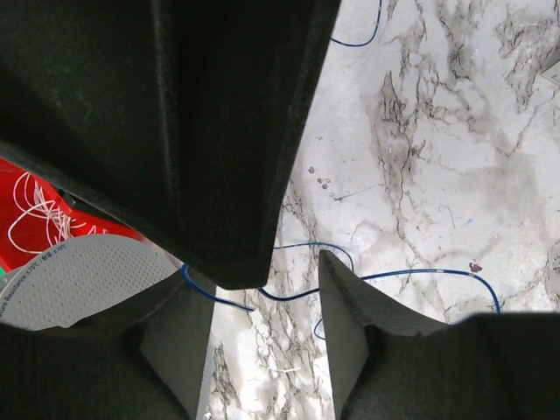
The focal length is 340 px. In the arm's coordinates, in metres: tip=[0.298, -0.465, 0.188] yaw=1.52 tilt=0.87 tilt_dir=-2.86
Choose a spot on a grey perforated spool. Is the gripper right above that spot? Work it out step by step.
Grey perforated spool: at (86, 275)
Spot straight below the gripper: (343, 223)
Gap right in the image ~ -0.179 m
Gap up in the image ~ -0.037 m
Image right, in the arm's axes = (cos(yaw), sin(yaw)) = (cos(1.52), sin(1.52)) = (0.051, 0.999)
Image up, in the arm's axes = (-sin(yaw), cos(yaw)) = (-0.999, 0.051)
Move = gap right * image right + gap up * image up = -0.179 * (0.051, 0.999) + (-0.037) * (-0.999, 0.051) = (0.028, -0.181) m
New position = tip + move = (0.298, -0.465) + (0.028, -0.181) = (0.326, -0.646) m
Distance to move = sqrt(0.028**2 + (-0.181)**2) = 0.183 m
Lined up (within 0.02 m)? 0.183 >= 0.02, so no
